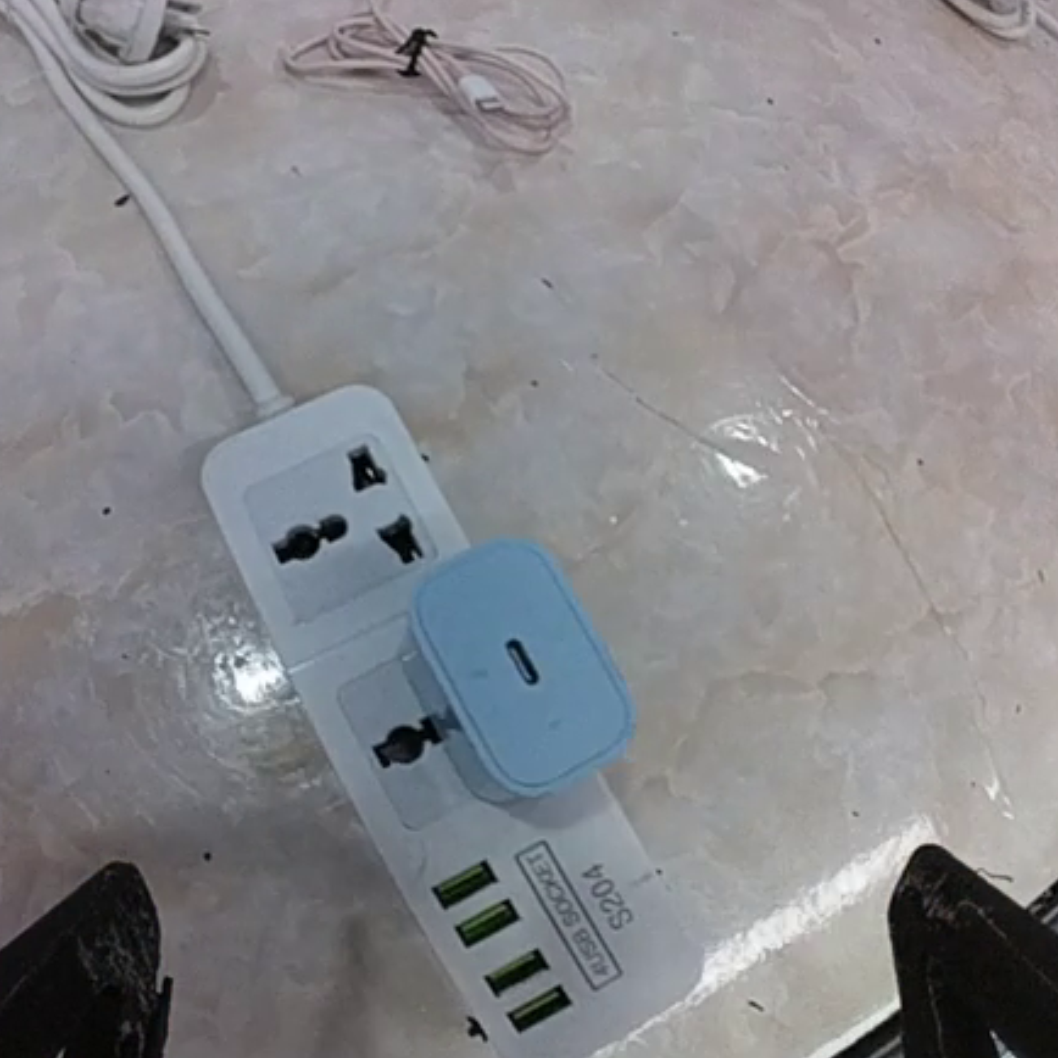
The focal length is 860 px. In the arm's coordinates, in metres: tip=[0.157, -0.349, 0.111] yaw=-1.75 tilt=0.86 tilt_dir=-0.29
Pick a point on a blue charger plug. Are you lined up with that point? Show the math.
Blue charger plug: at (522, 681)
Where the gripper would land if it went straight down: (475, 879)
Gap right in the picture ≈ 0.005 m
Gap up in the picture ≈ 0.034 m
Picture right, in the arm's axes = (cos(yaw), sin(yaw)) = (cos(-1.75), sin(-1.75)) = (-0.178, -0.984)
Picture up, in the arm's axes = (-sin(yaw), cos(yaw)) = (0.984, -0.178)
Move = gap right × picture right + gap up × picture up = 0.005 × (-0.178, -0.984) + 0.034 × (0.984, -0.178) = (0.033, -0.011) m
New position = tip + move = (0.157, -0.349) + (0.033, -0.011) = (0.190, -0.360) m
Distance to move = √(0.033² + (-0.011)²) = 0.035 m
Lined up (within 0.02 m)? 0.035 ≥ 0.02, so no
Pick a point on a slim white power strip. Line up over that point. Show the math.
Slim white power strip: at (539, 900)
Where the gripper would land if it went straight down: (475, 879)
Gap right in the picture ≈ 0.013 m
Gap up in the picture ≈ -0.005 m
Picture right, in the arm's axes = (cos(yaw), sin(yaw)) = (cos(-1.75), sin(-1.75)) = (-0.178, -0.984)
Picture up, in the arm's axes = (-sin(yaw), cos(yaw)) = (0.984, -0.178)
Move = gap right × picture right + gap up × picture up = 0.013 × (-0.178, -0.984) + (-0.005) × (0.984, -0.178) = (-0.007, -0.012) m
New position = tip + move = (0.157, -0.349) + (-0.007, -0.012) = (0.150, -0.361) m
Distance to move = √((-0.007)² + (-0.012)²) = 0.014 m
Lined up already (within 0.02 m)? 0.014 < 0.02, so yes
